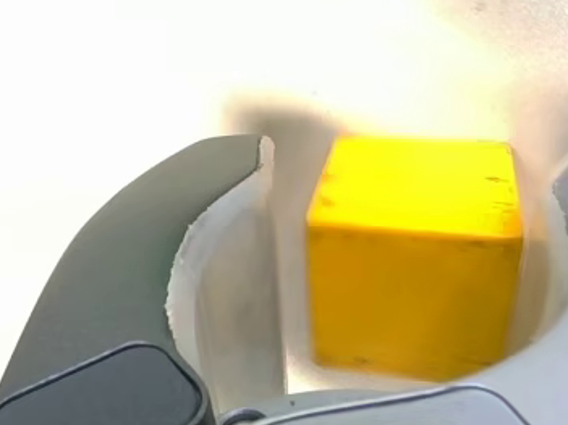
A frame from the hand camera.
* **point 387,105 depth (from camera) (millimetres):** 150
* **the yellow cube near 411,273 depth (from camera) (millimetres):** 117
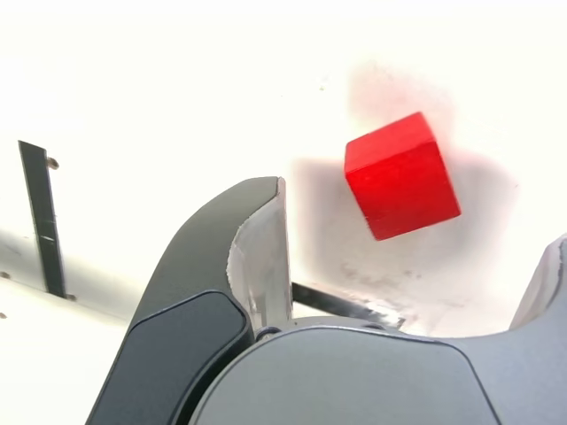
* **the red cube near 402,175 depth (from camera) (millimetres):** 149
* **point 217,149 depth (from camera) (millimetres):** 205
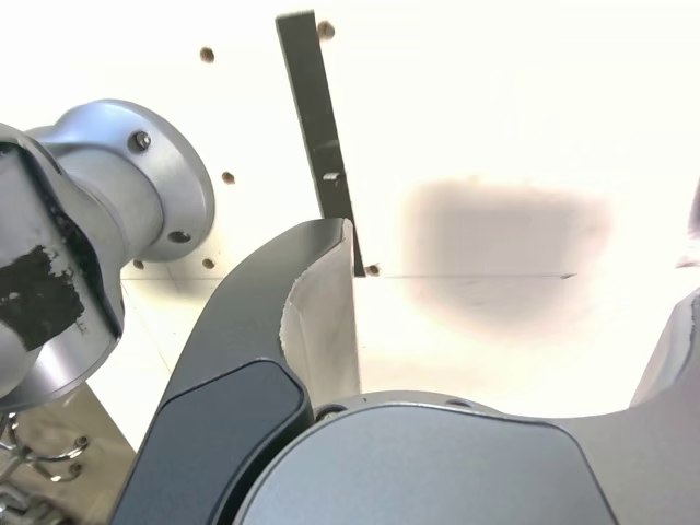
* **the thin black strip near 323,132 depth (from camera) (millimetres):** 227
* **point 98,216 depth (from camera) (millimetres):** 204
